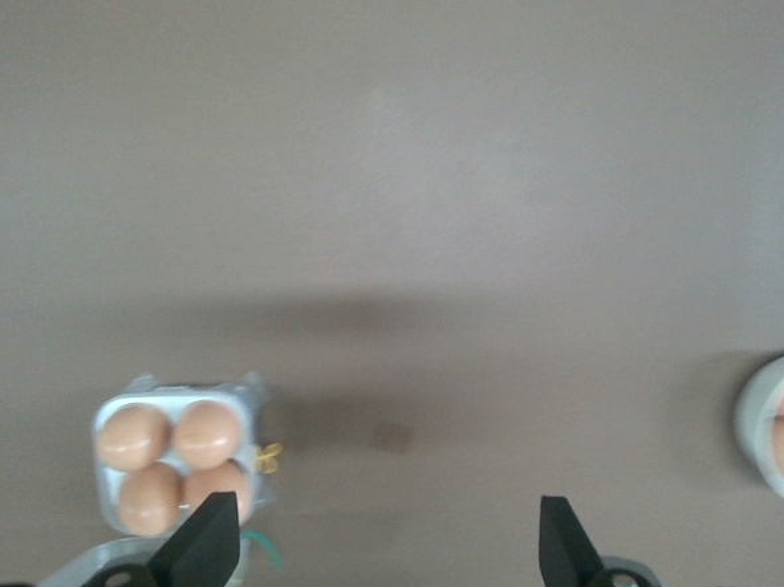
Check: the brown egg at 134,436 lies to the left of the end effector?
Yes
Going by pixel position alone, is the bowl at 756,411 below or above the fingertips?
Above
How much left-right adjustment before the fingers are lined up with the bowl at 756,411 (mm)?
257 mm right
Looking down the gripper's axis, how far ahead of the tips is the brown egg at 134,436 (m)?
0.155 m
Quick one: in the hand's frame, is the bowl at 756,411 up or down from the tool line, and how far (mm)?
33 mm down
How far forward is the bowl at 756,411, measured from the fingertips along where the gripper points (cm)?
20.9 cm
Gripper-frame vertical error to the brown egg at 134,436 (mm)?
32 mm down
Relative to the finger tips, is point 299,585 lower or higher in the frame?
Lower
